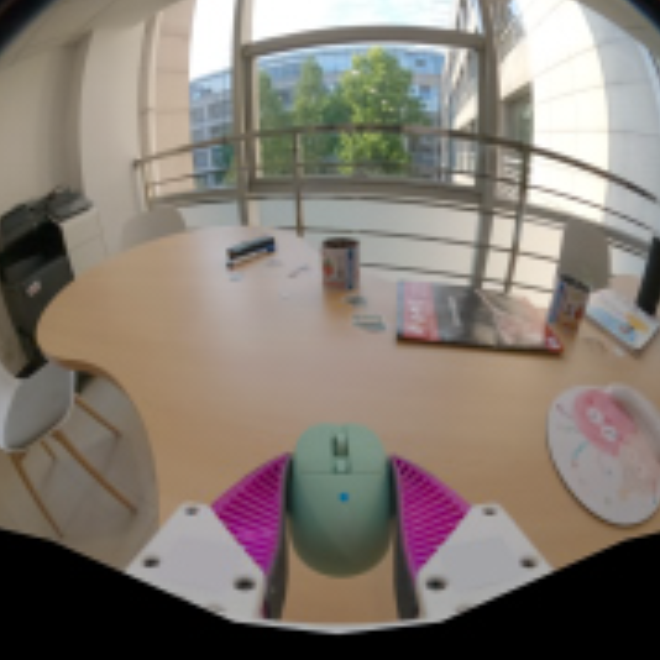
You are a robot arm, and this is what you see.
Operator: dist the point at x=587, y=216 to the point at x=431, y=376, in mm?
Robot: 1961 mm
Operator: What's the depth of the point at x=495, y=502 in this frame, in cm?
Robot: 24.0 cm
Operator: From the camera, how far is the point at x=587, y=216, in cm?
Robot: 143.5 cm
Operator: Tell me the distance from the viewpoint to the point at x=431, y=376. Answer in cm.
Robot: 39.8 cm
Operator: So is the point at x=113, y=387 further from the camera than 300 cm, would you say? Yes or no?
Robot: no
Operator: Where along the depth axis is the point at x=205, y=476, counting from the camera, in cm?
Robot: 27.9 cm
